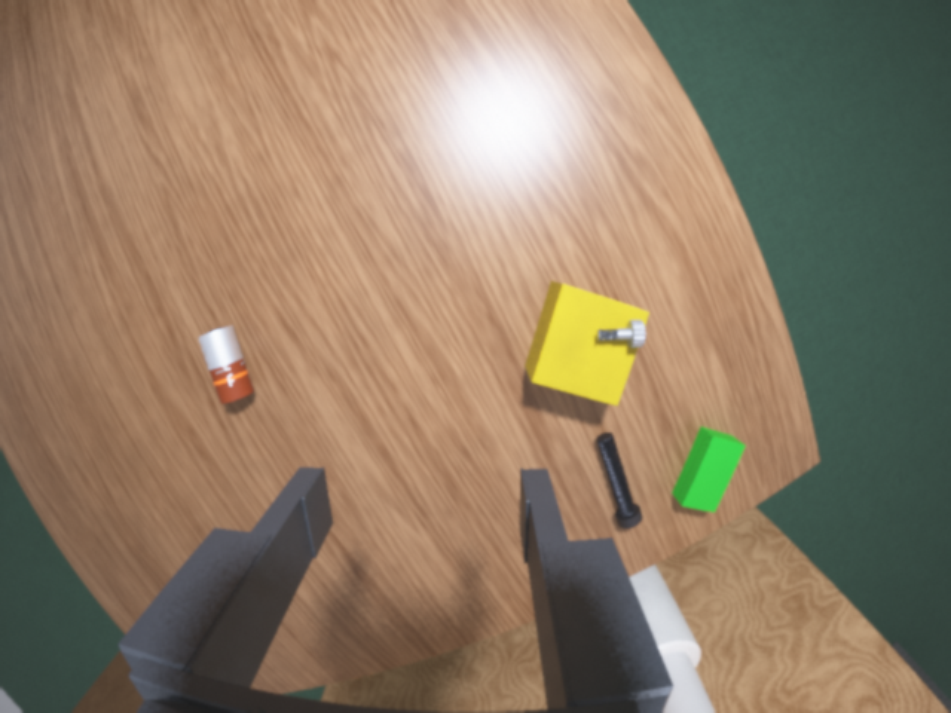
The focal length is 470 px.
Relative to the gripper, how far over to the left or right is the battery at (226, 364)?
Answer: left by 0.191 metres
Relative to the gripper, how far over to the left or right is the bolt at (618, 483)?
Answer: right by 0.141 metres
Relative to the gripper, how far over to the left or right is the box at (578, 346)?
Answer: right by 0.089 metres
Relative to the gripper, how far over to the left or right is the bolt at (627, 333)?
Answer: right by 0.121 metres
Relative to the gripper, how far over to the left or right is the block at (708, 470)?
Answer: right by 0.223 metres
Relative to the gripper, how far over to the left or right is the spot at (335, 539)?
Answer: left by 0.121 metres
